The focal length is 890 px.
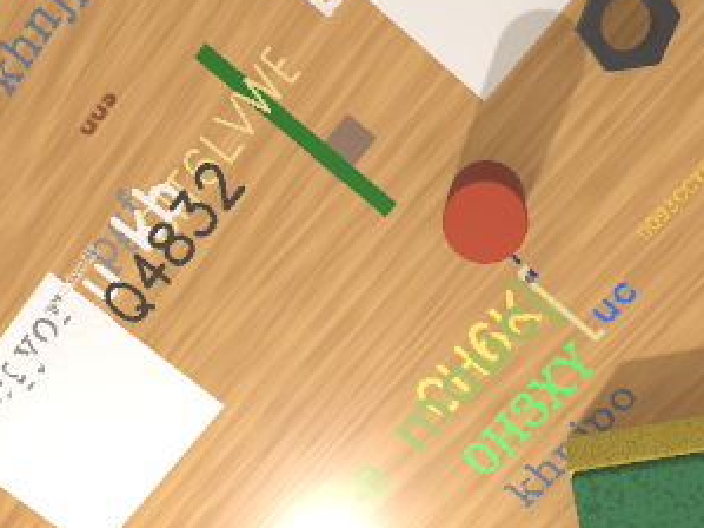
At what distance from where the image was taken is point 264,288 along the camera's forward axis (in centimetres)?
38.1

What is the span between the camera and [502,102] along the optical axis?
0.343 m

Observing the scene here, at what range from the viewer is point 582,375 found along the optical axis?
14.53 inches

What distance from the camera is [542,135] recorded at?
1.129ft

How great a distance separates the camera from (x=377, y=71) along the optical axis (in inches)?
13.69

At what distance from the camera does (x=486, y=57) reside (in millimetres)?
339

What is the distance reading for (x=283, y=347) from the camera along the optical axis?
15.24 inches

